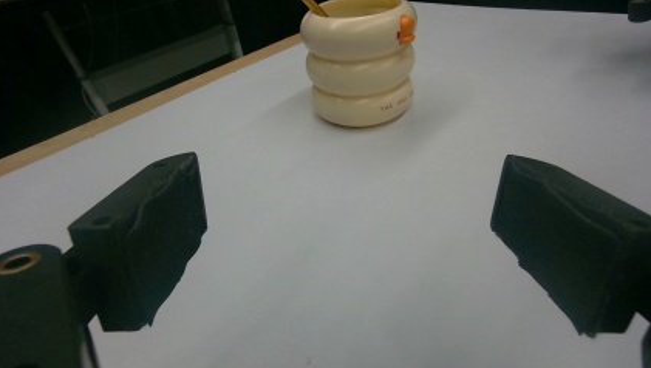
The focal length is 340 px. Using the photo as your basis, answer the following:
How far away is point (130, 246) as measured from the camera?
0.07 metres

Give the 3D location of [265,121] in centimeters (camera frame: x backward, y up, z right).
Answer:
(-36.4, 6.8, -6.5)

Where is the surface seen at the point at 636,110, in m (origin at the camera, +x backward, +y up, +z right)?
(-0.300, 0.066, 0.279)

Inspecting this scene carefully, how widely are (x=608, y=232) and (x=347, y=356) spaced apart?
13.7cm

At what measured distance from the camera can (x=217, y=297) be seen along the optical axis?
200mm

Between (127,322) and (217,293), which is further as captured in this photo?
(217,293)

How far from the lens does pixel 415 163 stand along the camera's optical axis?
0.28 metres

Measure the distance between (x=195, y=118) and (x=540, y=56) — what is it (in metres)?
0.42

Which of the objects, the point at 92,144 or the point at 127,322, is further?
the point at 92,144

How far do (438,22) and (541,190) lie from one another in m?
0.57

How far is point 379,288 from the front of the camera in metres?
0.19

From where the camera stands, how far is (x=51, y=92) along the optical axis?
152.1 centimetres

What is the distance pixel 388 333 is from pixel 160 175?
141mm

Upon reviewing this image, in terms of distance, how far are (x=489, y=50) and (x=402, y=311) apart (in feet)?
1.30

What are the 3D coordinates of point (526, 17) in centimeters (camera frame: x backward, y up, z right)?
(-52.4, 26.2, 31.6)

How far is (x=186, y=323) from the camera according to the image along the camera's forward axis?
0.621 ft

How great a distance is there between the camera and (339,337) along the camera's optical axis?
17.3 centimetres

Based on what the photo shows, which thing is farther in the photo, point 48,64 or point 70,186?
point 48,64

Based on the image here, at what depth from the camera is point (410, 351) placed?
0.537 ft

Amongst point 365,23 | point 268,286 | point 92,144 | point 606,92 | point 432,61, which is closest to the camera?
point 268,286

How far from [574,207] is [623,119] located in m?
0.31

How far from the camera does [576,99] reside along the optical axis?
325 millimetres

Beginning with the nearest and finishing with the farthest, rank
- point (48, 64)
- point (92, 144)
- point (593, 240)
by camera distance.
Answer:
point (593, 240) → point (92, 144) → point (48, 64)
